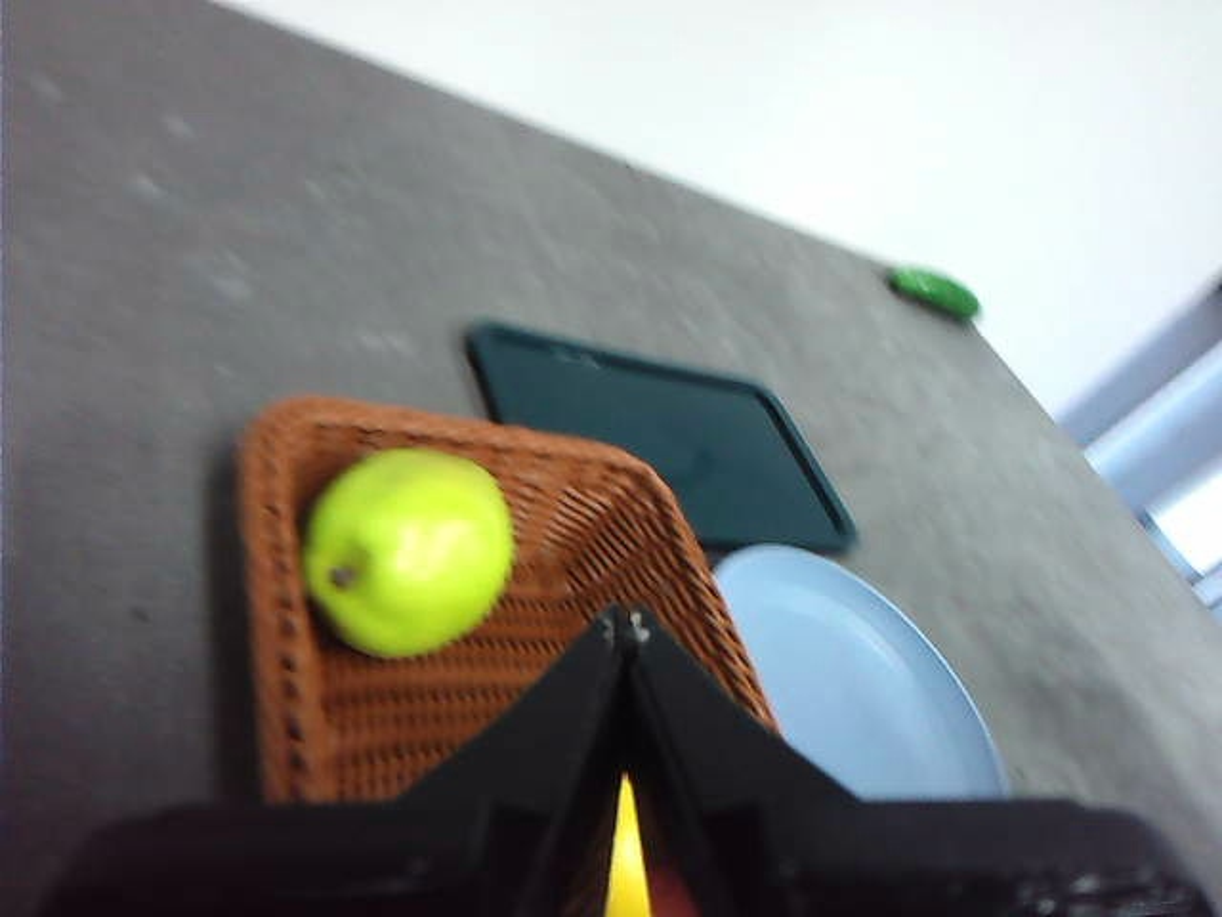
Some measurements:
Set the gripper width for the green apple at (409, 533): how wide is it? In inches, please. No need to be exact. 3 inches.
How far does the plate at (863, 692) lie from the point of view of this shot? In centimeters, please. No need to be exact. 50 centimeters.
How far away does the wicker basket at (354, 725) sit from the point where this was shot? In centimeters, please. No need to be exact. 30 centimeters.
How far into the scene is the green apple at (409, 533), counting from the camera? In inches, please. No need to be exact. 11 inches.
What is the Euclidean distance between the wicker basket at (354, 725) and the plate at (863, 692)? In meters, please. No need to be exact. 0.30 meters.
